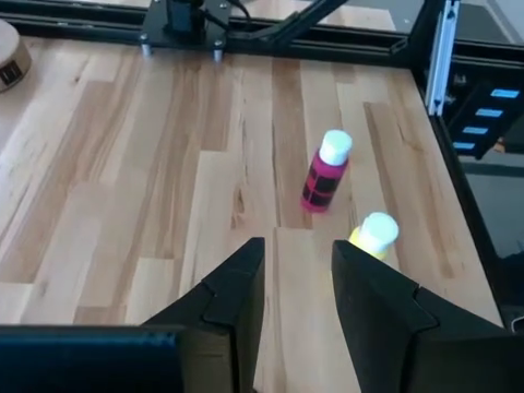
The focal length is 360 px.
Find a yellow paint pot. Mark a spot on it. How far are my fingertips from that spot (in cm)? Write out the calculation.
Where the fingertips would meet: at (300, 261), depth ≈ 11.0 cm
Yellow paint pot: at (374, 231), depth ≈ 27.2 cm
Ahead = object depth - fingertip depth = 27.2 - 11.0 = 16.2 cm
Right of the fingertips ≈ 7.3 cm
Down from the fingertips ≈ 0.6 cm
Total distance = sqrt(ahead^2 + right^2 + down^2) = sqrt(16.2^2 + 7.3^2 + 0.6^2) = 17.8 cm
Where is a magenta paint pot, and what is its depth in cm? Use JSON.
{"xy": [328, 176], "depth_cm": 34.1}
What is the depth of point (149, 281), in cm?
33.2
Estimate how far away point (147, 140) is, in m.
0.430
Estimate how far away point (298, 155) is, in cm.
44.0
